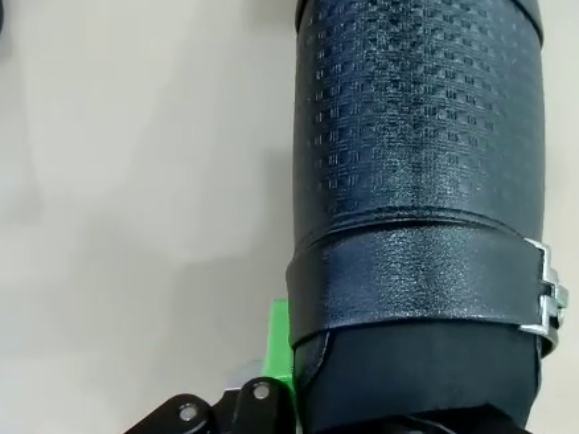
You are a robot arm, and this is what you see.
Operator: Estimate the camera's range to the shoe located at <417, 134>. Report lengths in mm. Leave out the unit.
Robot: 107
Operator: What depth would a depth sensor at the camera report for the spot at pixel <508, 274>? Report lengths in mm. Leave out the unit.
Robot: 98
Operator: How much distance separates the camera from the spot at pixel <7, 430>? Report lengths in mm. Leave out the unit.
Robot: 224
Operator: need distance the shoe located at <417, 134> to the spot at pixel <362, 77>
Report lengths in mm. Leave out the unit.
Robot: 20
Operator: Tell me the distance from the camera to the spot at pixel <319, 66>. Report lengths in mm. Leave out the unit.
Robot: 118
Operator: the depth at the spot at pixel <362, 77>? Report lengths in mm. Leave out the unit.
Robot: 114
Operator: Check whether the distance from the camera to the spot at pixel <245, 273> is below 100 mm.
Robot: No.
